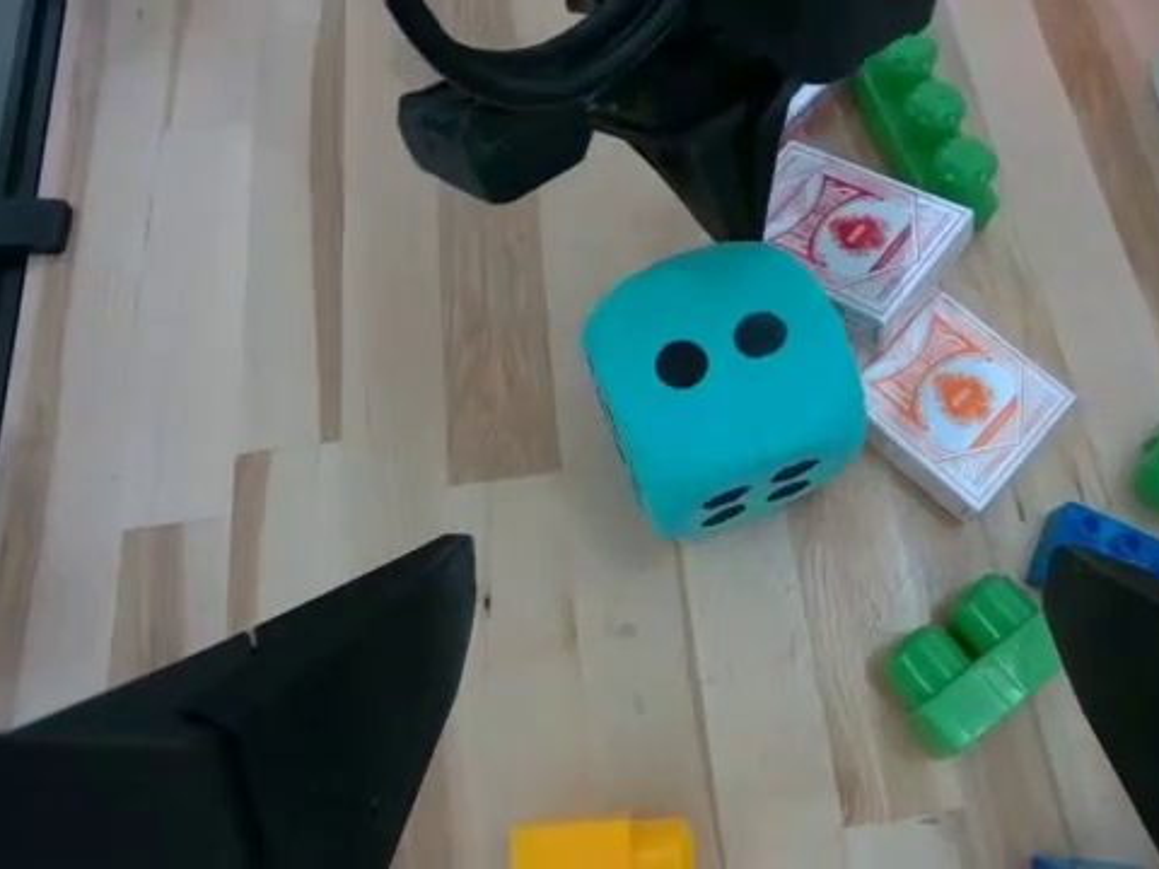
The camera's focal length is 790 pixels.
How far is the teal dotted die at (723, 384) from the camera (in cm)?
25.0
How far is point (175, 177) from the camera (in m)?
0.367
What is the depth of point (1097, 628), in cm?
9.5
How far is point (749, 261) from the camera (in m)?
0.261
